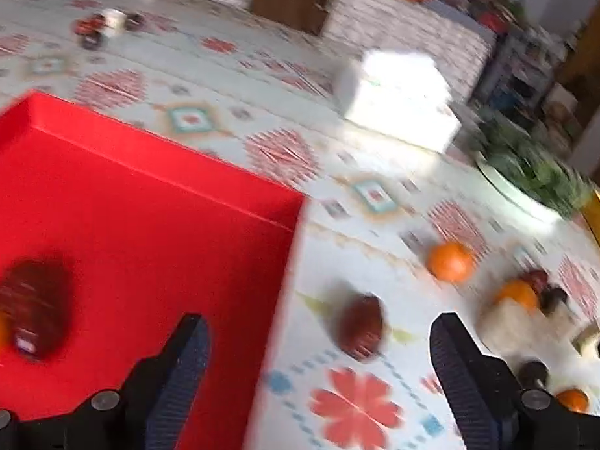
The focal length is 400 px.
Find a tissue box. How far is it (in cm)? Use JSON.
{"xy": [382, 108], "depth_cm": 44.8}
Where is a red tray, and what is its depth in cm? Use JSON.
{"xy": [162, 231], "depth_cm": 24.1}
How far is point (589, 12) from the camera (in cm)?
304.2
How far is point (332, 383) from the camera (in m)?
0.212
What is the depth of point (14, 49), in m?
0.330
